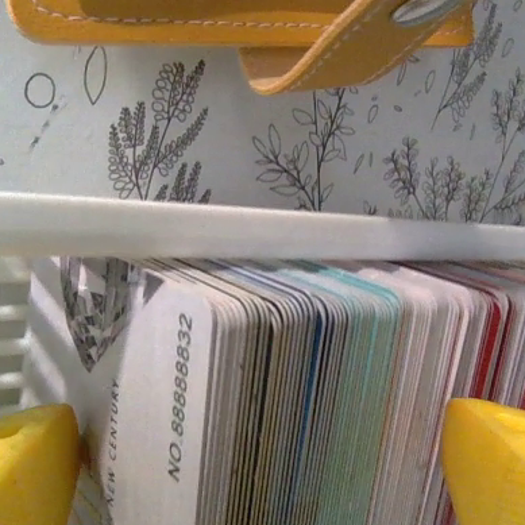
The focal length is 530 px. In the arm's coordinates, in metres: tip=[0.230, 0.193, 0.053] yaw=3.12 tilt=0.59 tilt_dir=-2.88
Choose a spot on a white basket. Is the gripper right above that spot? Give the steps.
White basket: at (226, 228)
Spot straight below the gripper: (261, 427)
Offset right in the picture ≈ -0.005 m
Offset up in the picture ≈ 0.037 m
Picture right, in the arm's axes = (cos(yaw), sin(yaw)) = (cos(3.12), sin(3.12)) = (-1.000, 0.022)
Picture up, in the arm's axes = (-sin(yaw), cos(yaw)) = (-0.022, -1.000)
Move = offset right × picture right + offset up × picture up = -0.005 × (-1.000, 0.022) + 0.037 × (-0.022, -1.000) = (0.004, -0.037) m
New position = tip + move = (0.230, 0.193) + (0.004, -0.037) = (0.234, 0.156) m
Length of the move = √(0.004² + (-0.037)²) = 0.037 m
Lined up (within 0.02 m)? 0.037 ≥ 0.02, so no
